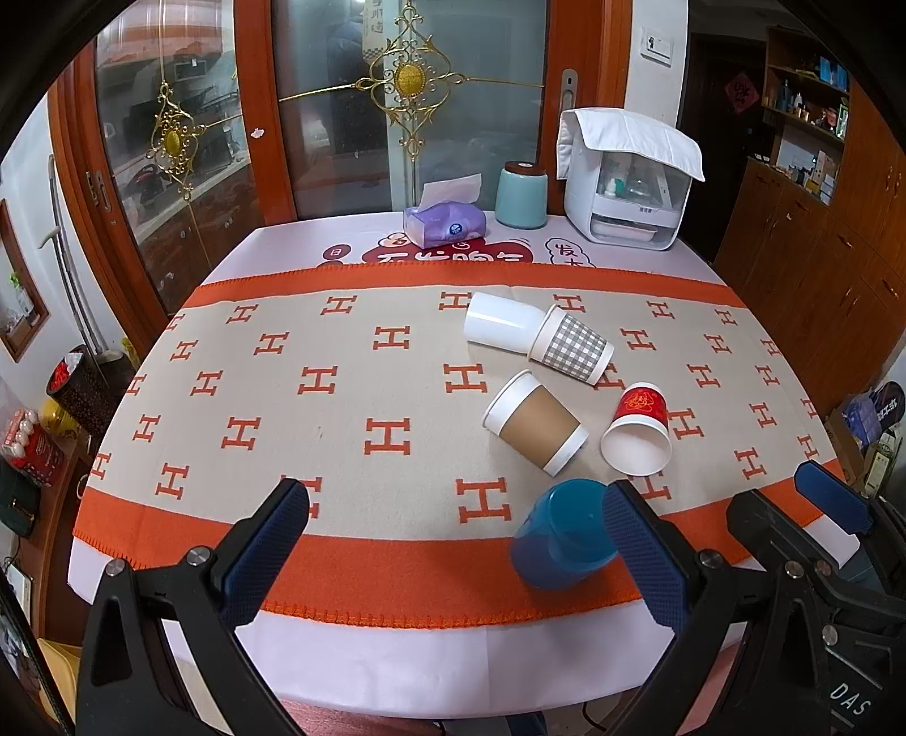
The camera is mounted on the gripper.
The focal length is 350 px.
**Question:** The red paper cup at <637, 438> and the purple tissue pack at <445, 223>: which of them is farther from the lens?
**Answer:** The purple tissue pack.

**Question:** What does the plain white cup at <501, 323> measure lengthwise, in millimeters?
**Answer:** 85mm.

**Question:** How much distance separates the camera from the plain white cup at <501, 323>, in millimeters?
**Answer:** 390mm.

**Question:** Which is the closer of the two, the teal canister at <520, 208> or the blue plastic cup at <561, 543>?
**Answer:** The blue plastic cup.

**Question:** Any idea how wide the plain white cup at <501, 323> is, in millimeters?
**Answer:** 58mm.

